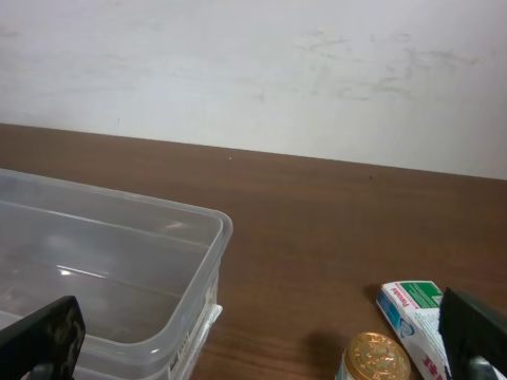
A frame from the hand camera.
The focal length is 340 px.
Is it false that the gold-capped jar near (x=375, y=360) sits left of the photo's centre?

yes

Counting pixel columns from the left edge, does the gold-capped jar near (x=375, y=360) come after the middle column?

yes

